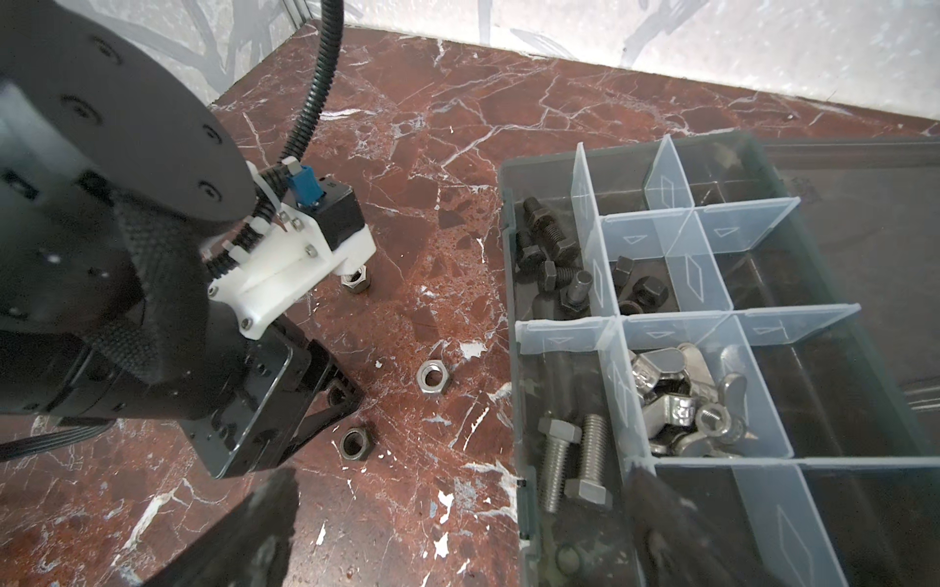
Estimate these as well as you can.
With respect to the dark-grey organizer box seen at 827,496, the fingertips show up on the left side of the frame.
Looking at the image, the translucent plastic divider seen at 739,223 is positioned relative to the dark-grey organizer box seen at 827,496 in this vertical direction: up.
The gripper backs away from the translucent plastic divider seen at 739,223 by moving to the left.
